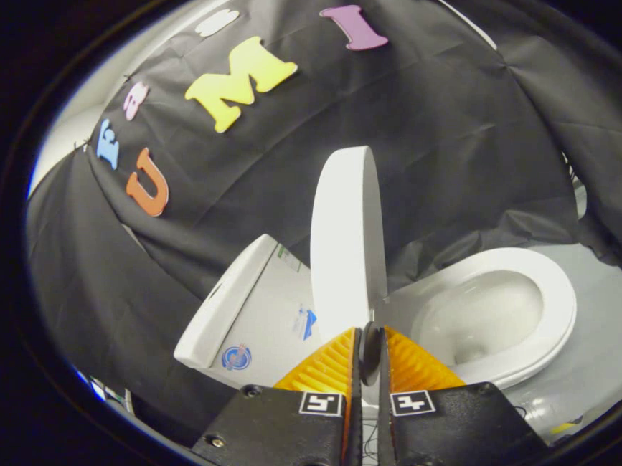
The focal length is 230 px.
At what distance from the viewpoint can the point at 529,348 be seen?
0.177 m

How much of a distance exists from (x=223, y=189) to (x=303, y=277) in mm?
646

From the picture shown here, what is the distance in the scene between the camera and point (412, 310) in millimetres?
425

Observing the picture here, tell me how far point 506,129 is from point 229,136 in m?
1.079

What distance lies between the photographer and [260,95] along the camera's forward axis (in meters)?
0.709

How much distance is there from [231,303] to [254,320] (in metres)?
0.052

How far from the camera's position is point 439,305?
413 millimetres

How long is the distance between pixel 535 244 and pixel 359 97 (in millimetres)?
1035

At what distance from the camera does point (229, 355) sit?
11.20 inches

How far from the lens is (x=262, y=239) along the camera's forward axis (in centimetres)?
51.4

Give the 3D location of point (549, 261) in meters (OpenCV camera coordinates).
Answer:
(0.420, 0.058, 0.243)

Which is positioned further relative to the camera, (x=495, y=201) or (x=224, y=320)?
(x=495, y=201)

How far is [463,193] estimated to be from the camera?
0.818 m

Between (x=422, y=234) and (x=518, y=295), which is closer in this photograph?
(x=518, y=295)

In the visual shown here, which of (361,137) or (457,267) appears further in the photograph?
(361,137)

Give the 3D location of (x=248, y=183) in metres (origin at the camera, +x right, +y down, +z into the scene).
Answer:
(-0.269, -0.230, 0.924)

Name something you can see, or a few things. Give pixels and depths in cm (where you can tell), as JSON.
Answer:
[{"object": "toilet lid", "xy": [344, 243]}, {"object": "bowl", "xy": [491, 310], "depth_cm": 35.1}]

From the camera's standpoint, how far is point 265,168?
0.882m
